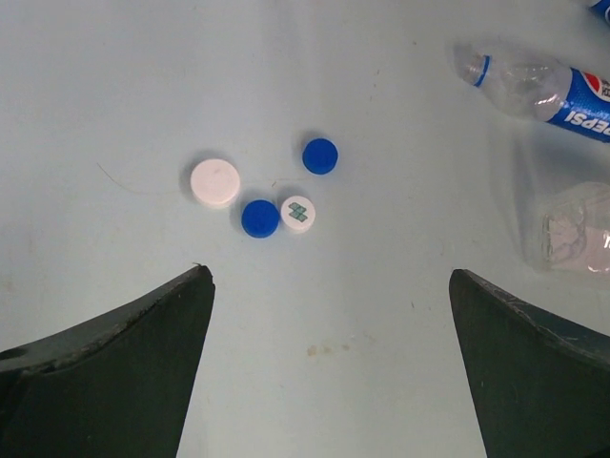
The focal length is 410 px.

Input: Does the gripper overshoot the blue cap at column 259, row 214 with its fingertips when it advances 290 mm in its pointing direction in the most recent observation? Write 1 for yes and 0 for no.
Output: 1
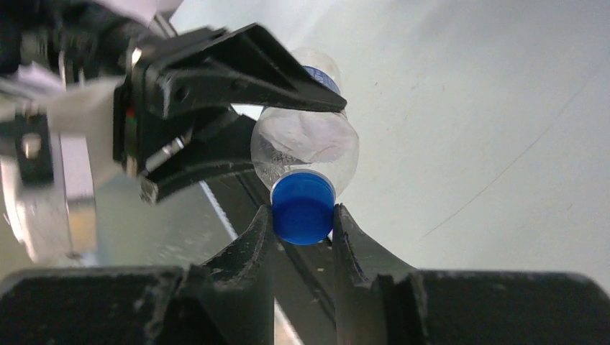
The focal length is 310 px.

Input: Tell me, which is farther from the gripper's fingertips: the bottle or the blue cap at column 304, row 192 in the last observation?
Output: The bottle.
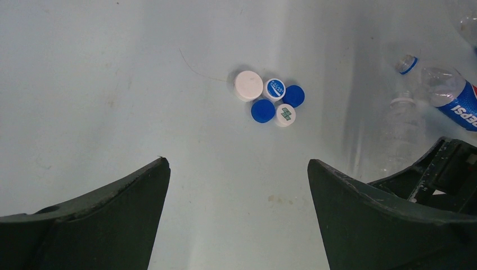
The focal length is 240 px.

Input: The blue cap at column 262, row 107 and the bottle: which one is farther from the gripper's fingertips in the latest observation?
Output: The bottle.
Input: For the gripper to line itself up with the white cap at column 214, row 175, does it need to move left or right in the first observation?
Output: Left.
